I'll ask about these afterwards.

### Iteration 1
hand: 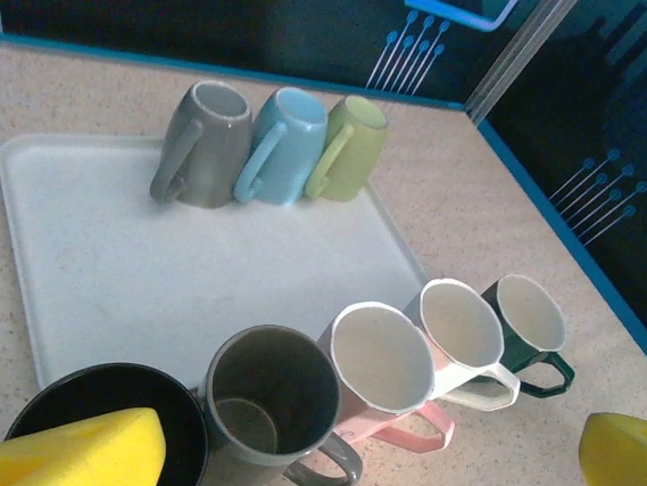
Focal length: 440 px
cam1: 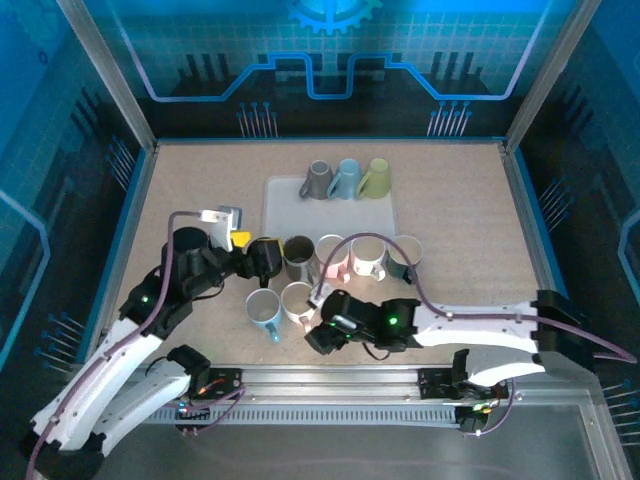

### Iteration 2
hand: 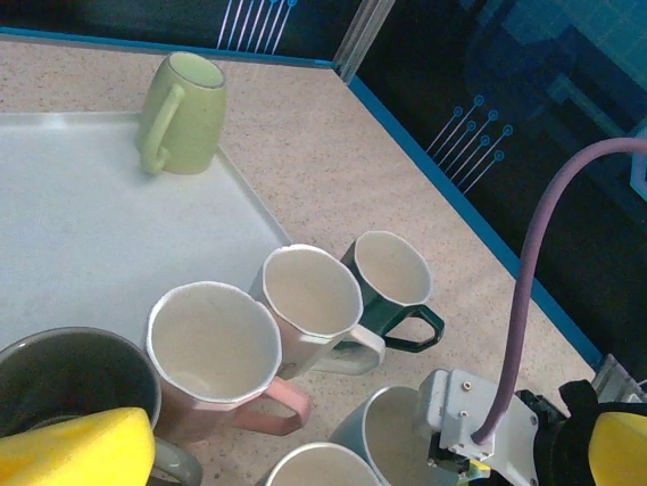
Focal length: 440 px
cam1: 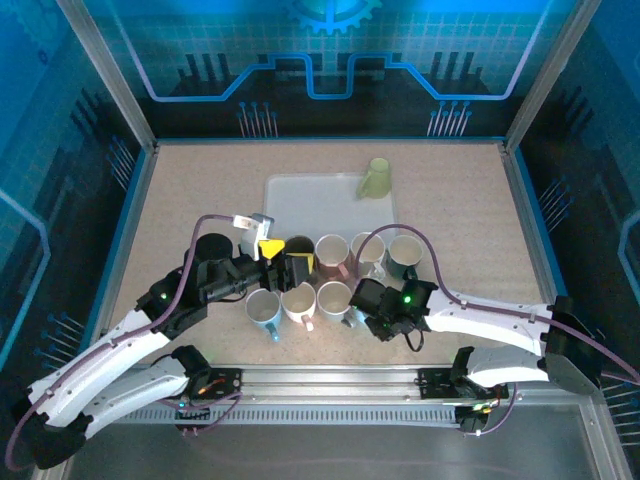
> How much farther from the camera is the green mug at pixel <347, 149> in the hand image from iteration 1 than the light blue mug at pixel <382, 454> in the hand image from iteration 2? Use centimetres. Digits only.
14.3
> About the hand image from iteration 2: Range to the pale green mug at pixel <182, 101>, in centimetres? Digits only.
42.1
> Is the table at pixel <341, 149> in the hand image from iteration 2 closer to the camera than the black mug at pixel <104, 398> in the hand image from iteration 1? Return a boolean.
False
